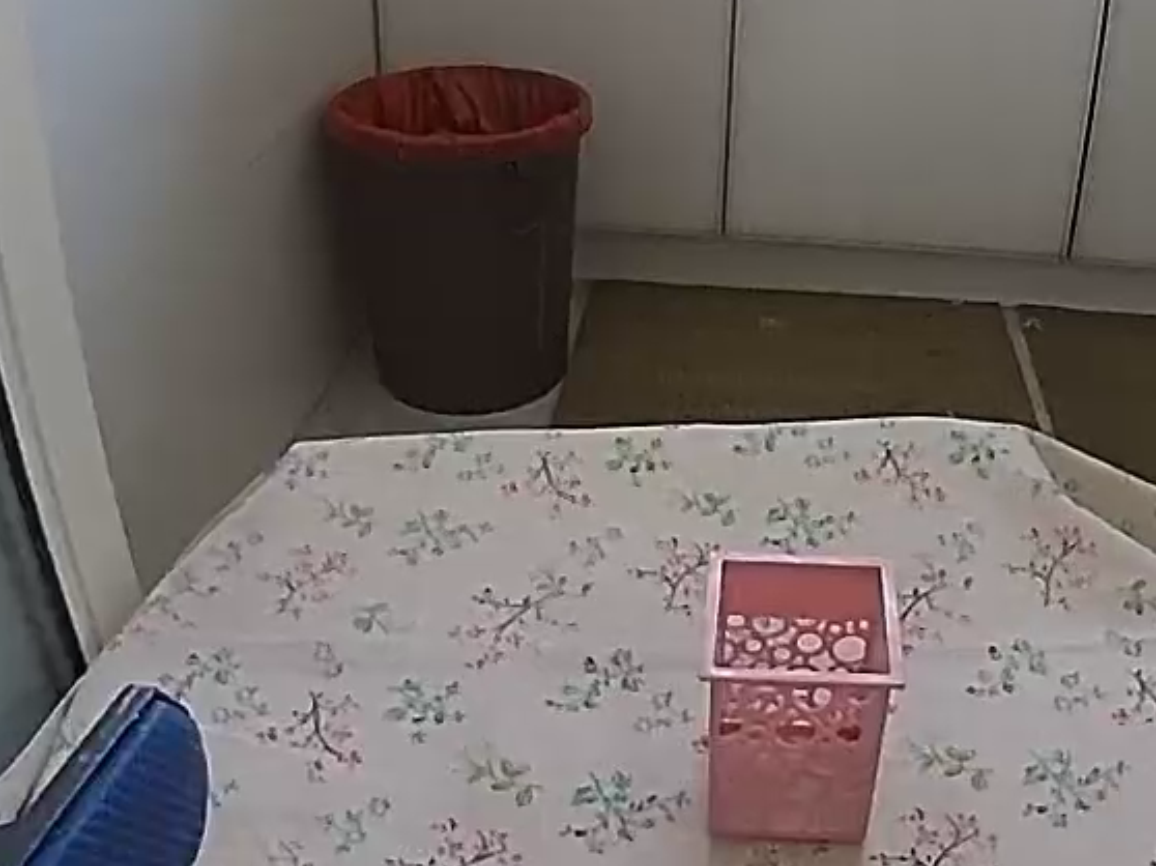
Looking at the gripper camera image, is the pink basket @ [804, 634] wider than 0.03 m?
yes
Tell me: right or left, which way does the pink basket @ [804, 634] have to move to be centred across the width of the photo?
left
